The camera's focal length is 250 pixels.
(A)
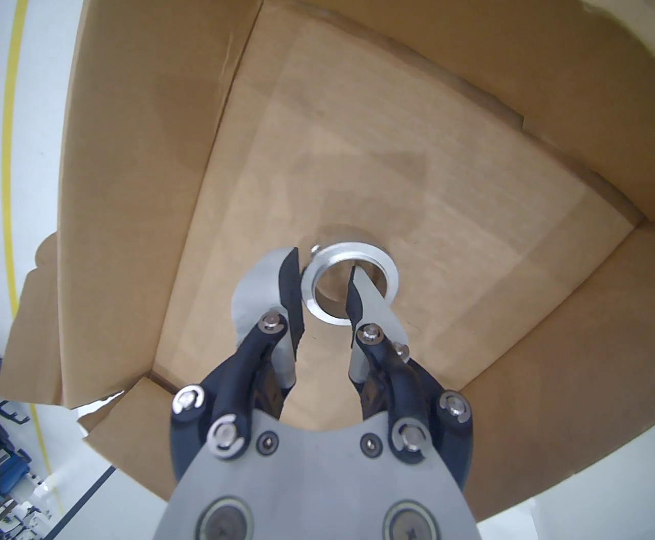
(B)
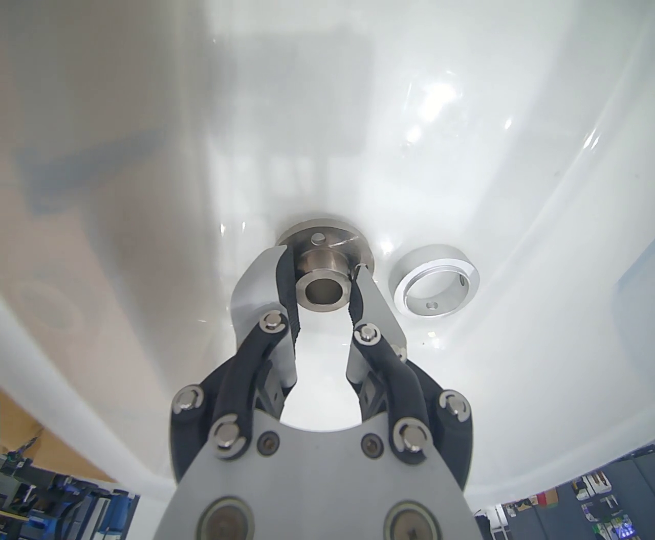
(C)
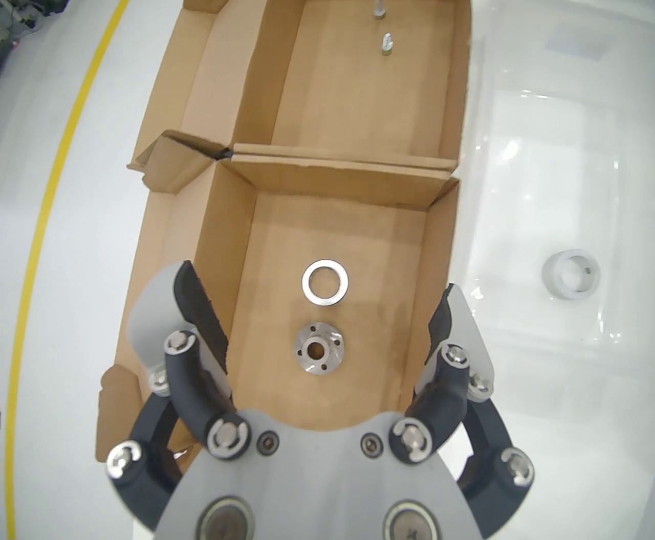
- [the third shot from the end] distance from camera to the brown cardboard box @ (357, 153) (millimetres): 118
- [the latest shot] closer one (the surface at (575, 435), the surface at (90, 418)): surface at (575, 435)
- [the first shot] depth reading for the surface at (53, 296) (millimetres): 211
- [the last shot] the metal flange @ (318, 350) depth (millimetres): 260
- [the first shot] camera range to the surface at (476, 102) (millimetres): 98
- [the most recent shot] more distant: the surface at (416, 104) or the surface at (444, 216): surface at (416, 104)
